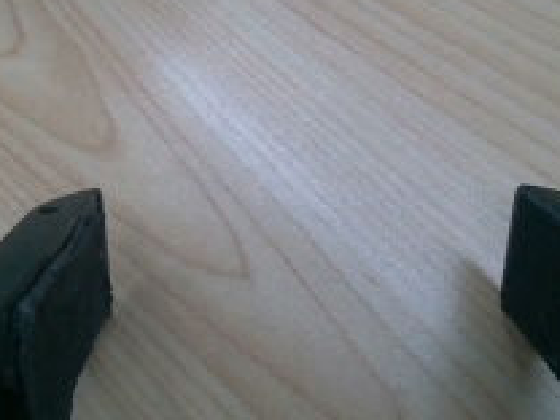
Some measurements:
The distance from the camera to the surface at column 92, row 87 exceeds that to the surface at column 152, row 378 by 2.7cm.
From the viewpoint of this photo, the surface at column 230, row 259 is 11.0cm away.
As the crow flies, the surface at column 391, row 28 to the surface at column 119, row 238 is 7.9cm.
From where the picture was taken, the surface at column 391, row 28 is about 13.7cm away.
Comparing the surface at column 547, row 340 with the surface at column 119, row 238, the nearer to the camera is the surface at column 547, row 340.
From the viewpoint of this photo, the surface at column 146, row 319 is 10.4cm away.
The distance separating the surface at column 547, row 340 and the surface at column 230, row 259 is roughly 5.4cm.
